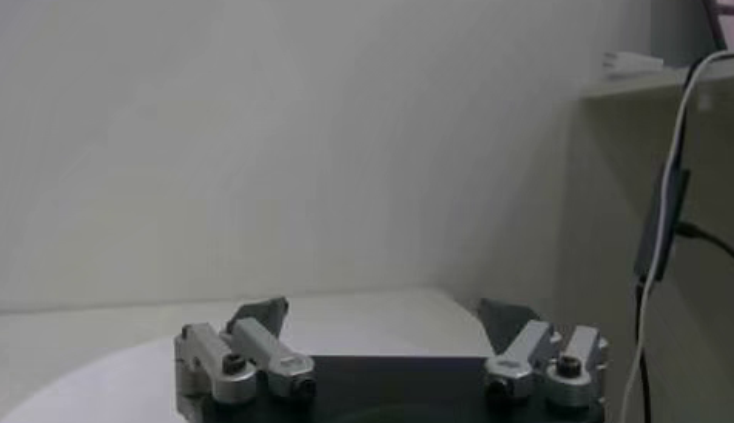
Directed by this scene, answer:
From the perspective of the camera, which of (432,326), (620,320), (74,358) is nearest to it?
(74,358)

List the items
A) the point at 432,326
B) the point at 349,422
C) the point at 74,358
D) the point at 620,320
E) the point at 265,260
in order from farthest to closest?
the point at 620,320
the point at 265,260
the point at 432,326
the point at 74,358
the point at 349,422

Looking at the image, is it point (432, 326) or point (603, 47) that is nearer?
point (432, 326)

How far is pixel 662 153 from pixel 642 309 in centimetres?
40.1

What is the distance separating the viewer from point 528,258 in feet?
2.619

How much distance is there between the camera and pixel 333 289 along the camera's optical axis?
0.724 m

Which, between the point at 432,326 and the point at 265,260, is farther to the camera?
the point at 265,260

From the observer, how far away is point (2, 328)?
57.2 cm

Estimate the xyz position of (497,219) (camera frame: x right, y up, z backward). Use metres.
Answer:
(0.199, -0.012, -0.776)

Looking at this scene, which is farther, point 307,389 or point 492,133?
point 492,133

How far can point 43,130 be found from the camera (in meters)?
0.607

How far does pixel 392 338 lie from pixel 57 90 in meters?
0.500

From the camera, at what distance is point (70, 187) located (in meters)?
0.624

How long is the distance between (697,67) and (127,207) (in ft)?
2.275

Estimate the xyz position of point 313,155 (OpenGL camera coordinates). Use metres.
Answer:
(-0.074, 0.078, -0.692)

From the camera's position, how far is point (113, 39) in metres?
0.611

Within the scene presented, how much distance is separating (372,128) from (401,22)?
0.154m

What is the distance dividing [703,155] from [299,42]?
686 mm

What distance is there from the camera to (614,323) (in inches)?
33.72

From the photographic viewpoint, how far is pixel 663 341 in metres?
0.884

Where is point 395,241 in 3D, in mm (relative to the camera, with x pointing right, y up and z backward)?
(41, -43, -740)

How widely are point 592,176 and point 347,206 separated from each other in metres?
0.403

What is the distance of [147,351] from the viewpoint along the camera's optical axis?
1.508 ft
